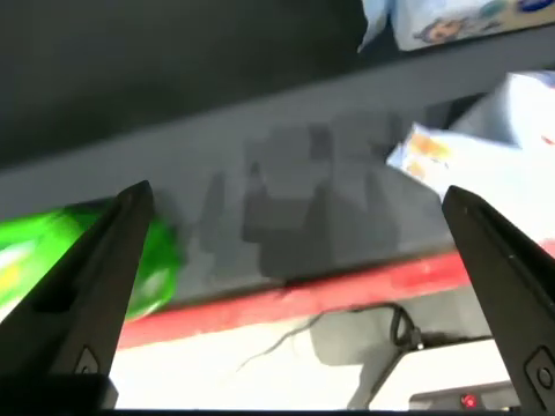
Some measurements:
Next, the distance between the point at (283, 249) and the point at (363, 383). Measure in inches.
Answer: 36.7
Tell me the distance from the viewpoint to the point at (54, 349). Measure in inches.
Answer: 2.7
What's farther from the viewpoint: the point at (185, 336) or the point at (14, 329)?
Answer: point at (185, 336)
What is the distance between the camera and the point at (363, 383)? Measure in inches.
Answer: 41.0
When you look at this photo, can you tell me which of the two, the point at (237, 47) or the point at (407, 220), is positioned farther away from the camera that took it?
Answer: point at (237, 47)
